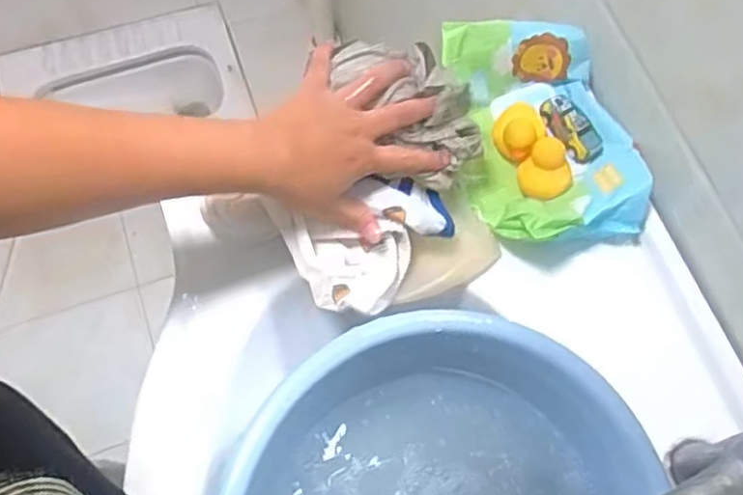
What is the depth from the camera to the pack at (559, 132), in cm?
60.0
